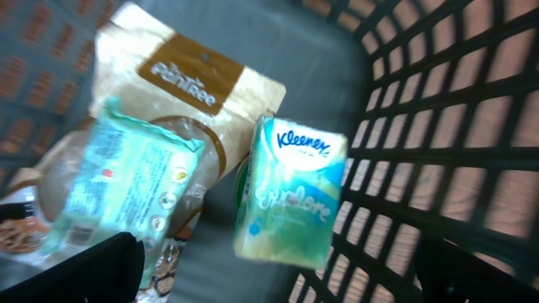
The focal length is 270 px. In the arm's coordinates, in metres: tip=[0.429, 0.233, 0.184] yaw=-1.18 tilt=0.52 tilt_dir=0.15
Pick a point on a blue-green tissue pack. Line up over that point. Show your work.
Blue-green tissue pack: at (289, 206)
Spot straight below the gripper: (255, 220)
Offset right in the image ≈ 0.018 m
Offset up in the image ≈ 0.007 m
Image right, in the arm's axes = (cos(yaw), sin(yaw)) = (cos(-1.18), sin(-1.18)) = (0.381, -0.925)
Image up, in the arm's axes = (-sin(yaw), cos(yaw)) = (0.925, 0.381)
Move = offset right × image right + offset up × image up = 0.018 × (0.381, -0.925) + 0.007 × (0.925, 0.381) = (0.013, -0.014) m
Goal = tip + move = (0.429, 0.233) + (0.013, -0.014) = (0.442, 0.219) m
Length of the move = √(0.013² + (-0.014)²) = 0.019 m
Lined up already (within 0.02 m)? 0.019 < 0.02, so yes
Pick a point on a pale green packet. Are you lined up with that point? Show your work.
Pale green packet: at (139, 162)
Spot straight below the gripper: (255, 220)
Offset right in the image ≈ -0.074 m
Offset up in the image ≈ 0.030 m
Image right, in the arm's axes = (cos(yaw), sin(yaw)) = (cos(-1.18), sin(-1.18)) = (0.381, -0.925)
Image up, in the arm's axes = (-sin(yaw), cos(yaw)) = (0.925, 0.381)
Move = offset right × image right + offset up × image up = -0.074 × (0.381, -0.925) + 0.030 × (0.925, 0.381) = (0.000, 0.080) m
Goal = tip + move = (0.429, 0.233) + (0.000, 0.080) = (0.429, 0.313) m
Length of the move = √(0.000² + 0.080²) = 0.080 m
Lined up (within 0.02 m)? 0.080 ≥ 0.02, so no
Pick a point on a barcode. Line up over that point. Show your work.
Barcode: at (79, 236)
Spot straight below the gripper: (255, 220)
Offset right in the image ≈ -0.119 m
Offset up in the image ≈ -0.023 m
Image right, in the arm's axes = (cos(yaw), sin(yaw)) = (cos(-1.18), sin(-1.18)) = (0.381, -0.925)
Image up, in the arm's axes = (-sin(yaw), cos(yaw)) = (0.925, 0.381)
Move = offset right × image right + offset up × image up = -0.119 × (0.381, -0.925) + (-0.023) × (0.925, 0.381) = (-0.067, 0.101) m
Goal = tip + move = (0.429, 0.233) + (-0.067, 0.101) = (0.362, 0.334) m
Length of the move = √((-0.067)² + 0.101²) = 0.121 m
Lined up already (within 0.02 m)? 0.121 ≥ 0.02, so no
